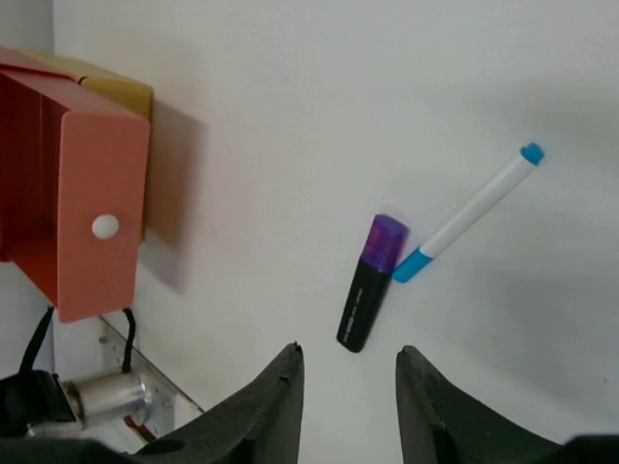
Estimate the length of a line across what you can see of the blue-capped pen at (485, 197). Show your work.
Physical size ≈ 12.2 cm
Endpoints: (397, 282), (539, 147)
Size in the image = √((539 - 397)² + (282 - 147)²) = 196 px
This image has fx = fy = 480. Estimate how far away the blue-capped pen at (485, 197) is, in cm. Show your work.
Depth = focal length × physical size / size in the image = 480 × 12.2 / 196 = 29.9 cm
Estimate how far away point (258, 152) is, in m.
0.41
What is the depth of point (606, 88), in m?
0.23
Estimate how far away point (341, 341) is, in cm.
36.4
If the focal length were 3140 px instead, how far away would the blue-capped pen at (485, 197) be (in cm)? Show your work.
Depth = focal length × physical size / size in the image = 3140 × 12.2 / 196 = 195.4 cm
